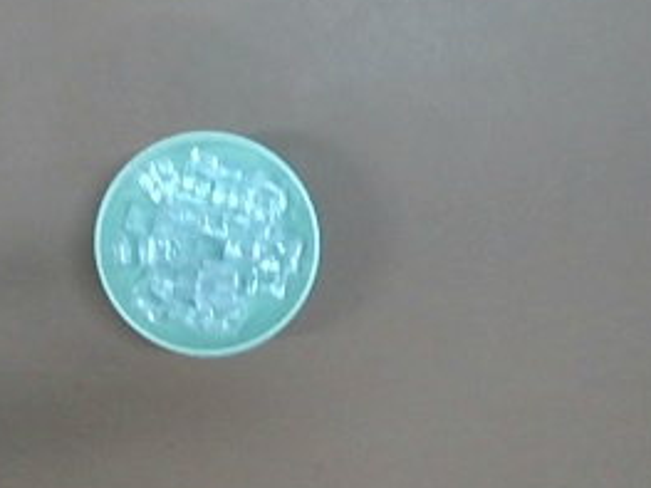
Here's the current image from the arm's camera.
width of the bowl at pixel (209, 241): 137 millimetres.
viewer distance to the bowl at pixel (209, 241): 594 millimetres.
